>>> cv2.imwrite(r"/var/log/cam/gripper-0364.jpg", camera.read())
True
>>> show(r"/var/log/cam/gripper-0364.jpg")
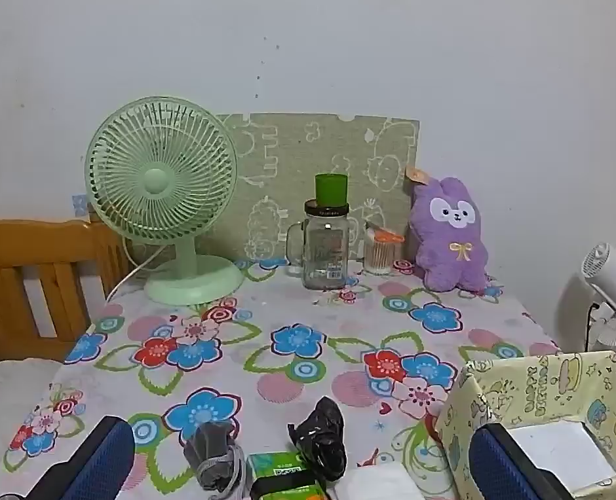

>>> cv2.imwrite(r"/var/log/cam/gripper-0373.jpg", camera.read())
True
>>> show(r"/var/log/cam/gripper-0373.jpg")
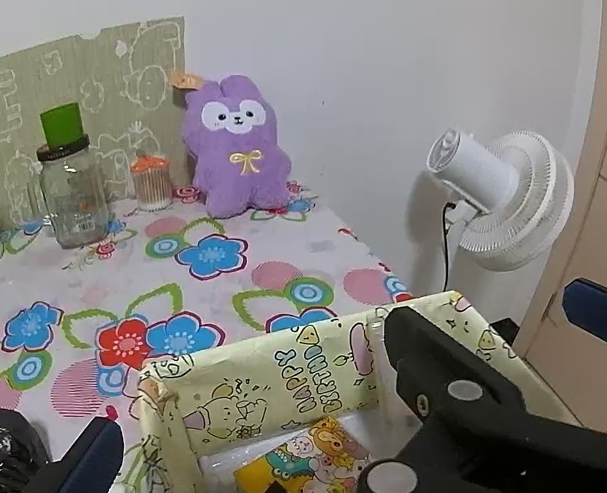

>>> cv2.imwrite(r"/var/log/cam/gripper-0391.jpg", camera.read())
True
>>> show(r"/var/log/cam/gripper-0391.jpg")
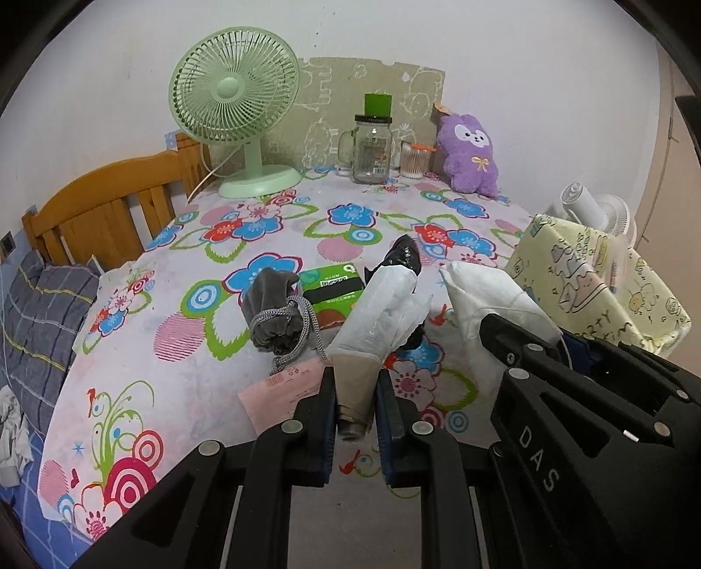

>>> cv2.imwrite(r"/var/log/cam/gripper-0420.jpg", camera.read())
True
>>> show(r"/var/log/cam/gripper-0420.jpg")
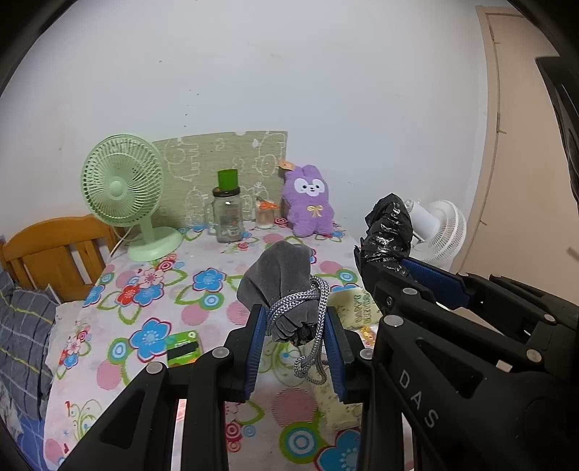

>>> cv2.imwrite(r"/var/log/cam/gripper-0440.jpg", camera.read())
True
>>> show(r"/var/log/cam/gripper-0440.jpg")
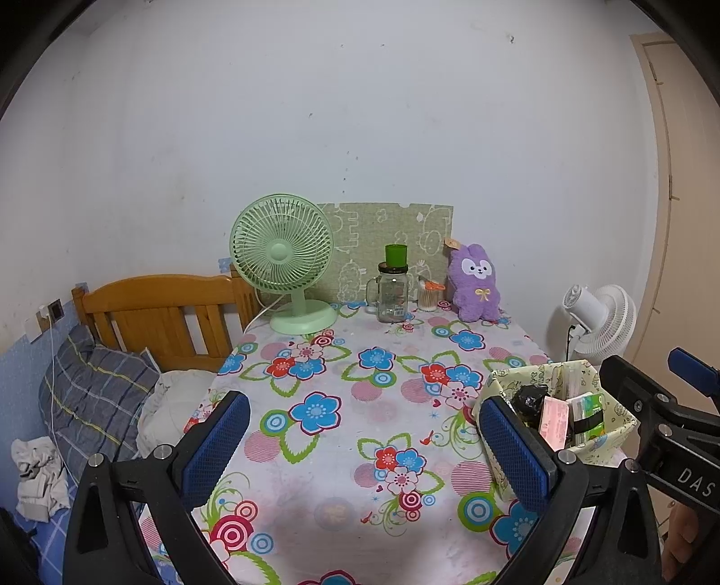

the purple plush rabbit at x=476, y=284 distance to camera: 0.670 meters.
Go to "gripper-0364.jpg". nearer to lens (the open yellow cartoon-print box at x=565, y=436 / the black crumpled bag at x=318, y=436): The black crumpled bag.
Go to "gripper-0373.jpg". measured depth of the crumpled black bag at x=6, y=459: 0.169 meters.
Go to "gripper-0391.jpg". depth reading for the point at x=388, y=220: 0.371 meters.
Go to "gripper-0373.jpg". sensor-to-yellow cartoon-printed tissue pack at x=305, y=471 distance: 0.195 meters.
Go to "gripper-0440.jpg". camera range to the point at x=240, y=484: 0.283 meters.
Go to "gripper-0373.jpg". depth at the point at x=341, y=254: 0.454 meters.
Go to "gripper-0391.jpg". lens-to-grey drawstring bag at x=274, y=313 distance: 0.177 meters.
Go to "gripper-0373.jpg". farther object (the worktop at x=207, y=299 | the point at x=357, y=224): The point at x=357, y=224.
